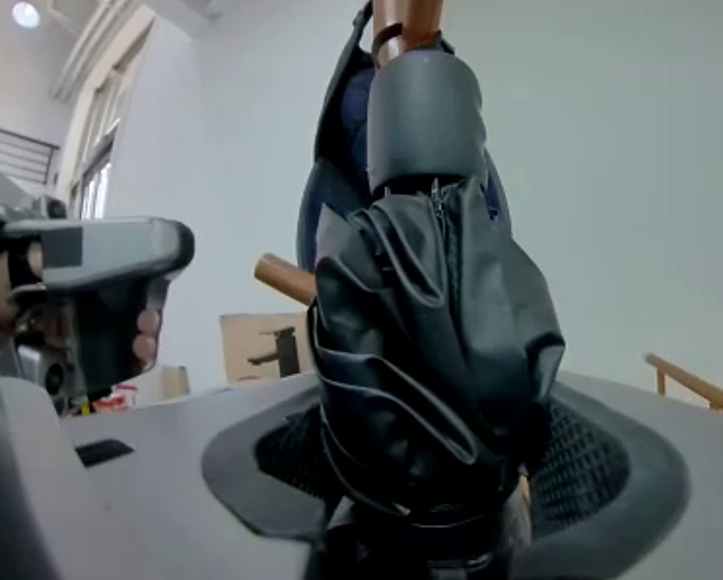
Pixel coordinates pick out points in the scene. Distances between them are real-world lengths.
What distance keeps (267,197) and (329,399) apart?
3.607 ft

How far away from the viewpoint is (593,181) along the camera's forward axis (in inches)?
26.71

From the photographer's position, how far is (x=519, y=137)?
78.2 cm

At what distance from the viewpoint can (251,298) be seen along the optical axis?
1.119 m

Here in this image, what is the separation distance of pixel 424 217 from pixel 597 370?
39.16 inches

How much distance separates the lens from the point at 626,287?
2.183 ft

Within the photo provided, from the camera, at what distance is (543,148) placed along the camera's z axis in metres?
0.747

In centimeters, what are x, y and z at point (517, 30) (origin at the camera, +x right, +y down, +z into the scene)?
(54.8, -96.8, 71.7)

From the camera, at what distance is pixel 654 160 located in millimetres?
561

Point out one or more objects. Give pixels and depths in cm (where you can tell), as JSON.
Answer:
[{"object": "folded black fabric umbrella", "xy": [432, 306], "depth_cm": 7.4}, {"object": "pale window blind", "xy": [688, 150]}]

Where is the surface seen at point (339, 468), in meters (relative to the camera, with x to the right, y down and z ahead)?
(-0.009, 0.055, 0.091)

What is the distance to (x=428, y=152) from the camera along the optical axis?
3.27 inches

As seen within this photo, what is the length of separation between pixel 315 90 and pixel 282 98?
17.0 cm

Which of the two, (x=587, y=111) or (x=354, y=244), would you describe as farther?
(x=587, y=111)

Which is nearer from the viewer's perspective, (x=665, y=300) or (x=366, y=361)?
(x=366, y=361)

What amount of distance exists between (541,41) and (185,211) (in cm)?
169.3

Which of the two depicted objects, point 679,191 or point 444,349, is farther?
point 679,191

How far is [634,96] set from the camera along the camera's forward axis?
55.1 cm
